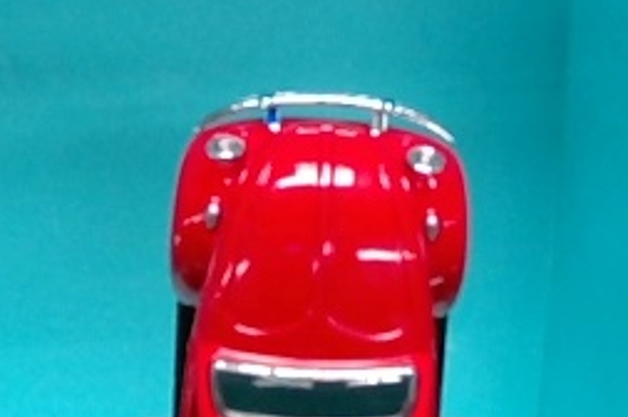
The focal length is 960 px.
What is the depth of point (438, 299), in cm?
14.6
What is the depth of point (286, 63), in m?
0.23
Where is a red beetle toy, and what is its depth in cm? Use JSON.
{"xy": [323, 209], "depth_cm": 13.7}
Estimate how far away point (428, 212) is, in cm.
14.5
